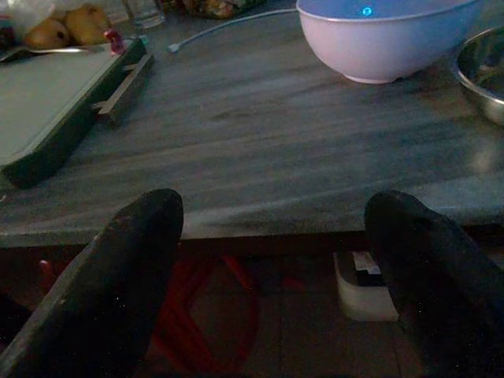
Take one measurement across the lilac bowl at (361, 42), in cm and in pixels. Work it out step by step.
Real size ≈ 10.3 cm
Endpoints: (307, 42), (459, 42)
Size in pixels = 459 - 307 = 152 px
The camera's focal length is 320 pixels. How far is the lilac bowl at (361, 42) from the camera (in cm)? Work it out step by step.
Distance = focal length × real size / size in pixels = 320 × 10.3 / 152 = 21.7 cm
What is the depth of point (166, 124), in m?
0.268
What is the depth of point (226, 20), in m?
0.461
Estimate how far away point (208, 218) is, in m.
0.184
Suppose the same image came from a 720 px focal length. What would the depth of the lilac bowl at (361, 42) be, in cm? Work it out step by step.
Distance = focal length × real size / size in pixels = 720 × 10.3 / 152 = 48.8 cm
